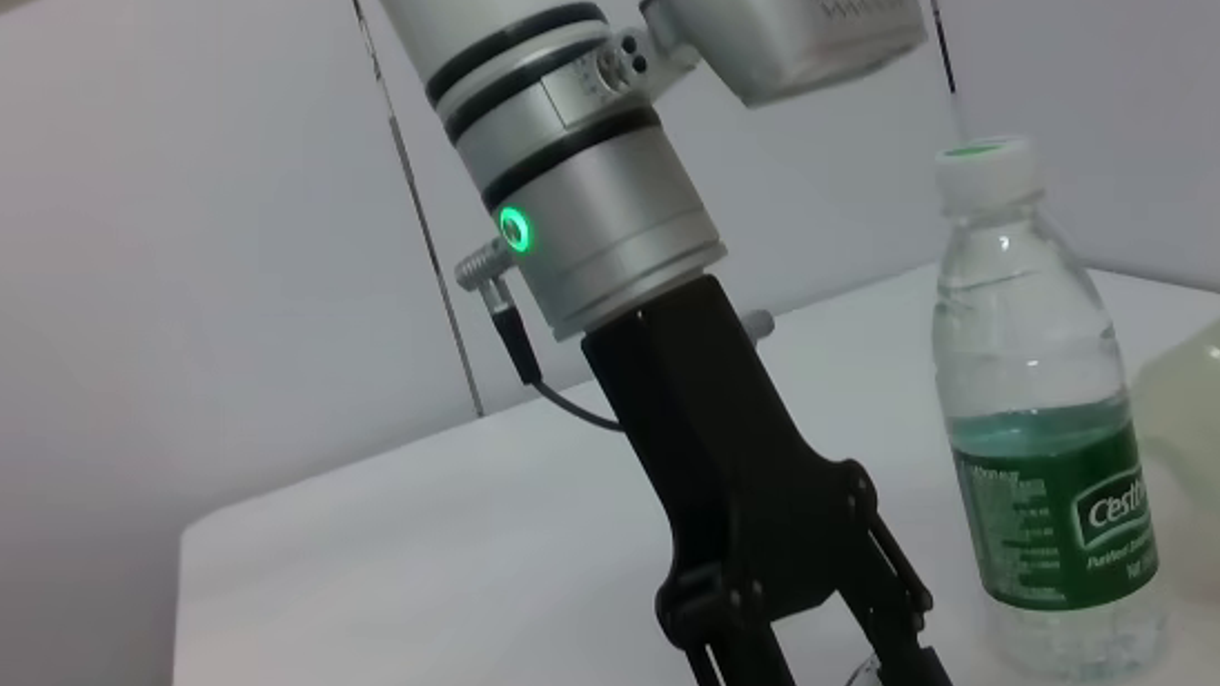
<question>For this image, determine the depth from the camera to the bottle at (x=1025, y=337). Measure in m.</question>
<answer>0.428 metres</answer>
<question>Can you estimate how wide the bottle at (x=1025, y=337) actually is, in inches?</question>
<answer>2.3 inches</answer>
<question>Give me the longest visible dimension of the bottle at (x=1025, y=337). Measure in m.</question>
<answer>0.179 metres</answer>
